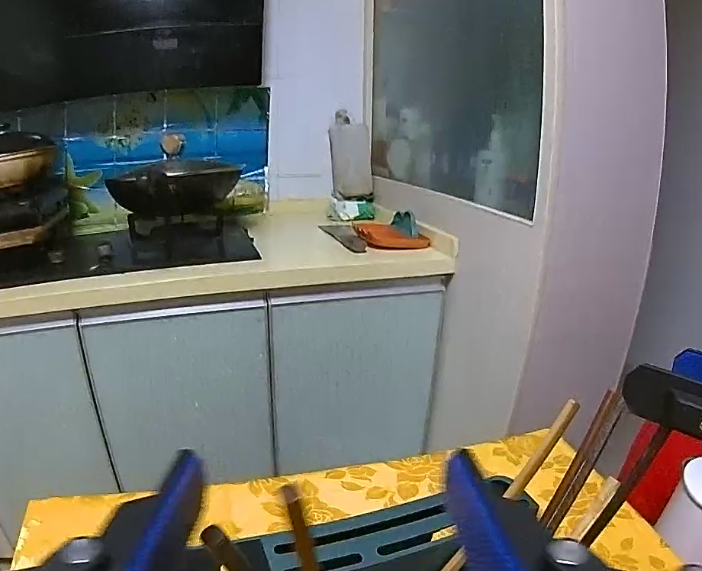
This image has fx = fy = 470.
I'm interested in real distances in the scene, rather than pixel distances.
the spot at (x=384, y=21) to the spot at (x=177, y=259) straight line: 0.89 m
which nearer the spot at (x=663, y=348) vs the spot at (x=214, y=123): the spot at (x=214, y=123)
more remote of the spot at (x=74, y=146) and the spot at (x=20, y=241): the spot at (x=74, y=146)
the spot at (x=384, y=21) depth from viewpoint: 1.21 m
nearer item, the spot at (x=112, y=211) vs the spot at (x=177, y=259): the spot at (x=177, y=259)
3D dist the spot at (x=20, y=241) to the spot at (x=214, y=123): 0.67 m
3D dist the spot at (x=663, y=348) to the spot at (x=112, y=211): 2.30 m
